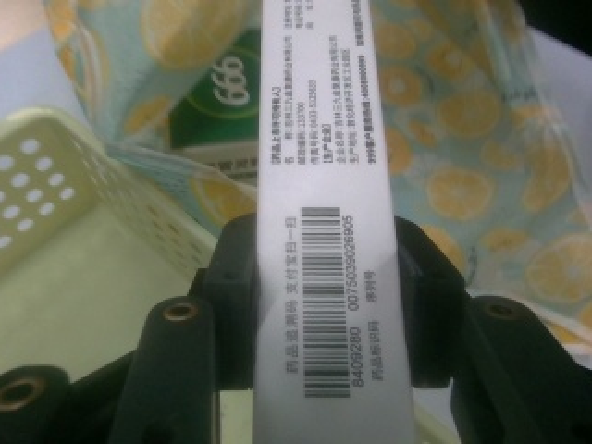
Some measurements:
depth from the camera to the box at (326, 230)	7.3 centimetres
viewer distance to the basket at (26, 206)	22.4 centimetres
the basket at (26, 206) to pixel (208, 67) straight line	13.2 centimetres
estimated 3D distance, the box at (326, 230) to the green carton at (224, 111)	16.4 centimetres
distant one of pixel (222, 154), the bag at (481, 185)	The bag at (481, 185)
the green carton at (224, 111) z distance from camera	21.9 centimetres
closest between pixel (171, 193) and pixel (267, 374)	Pixel (267, 374)
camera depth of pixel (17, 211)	22.1 centimetres
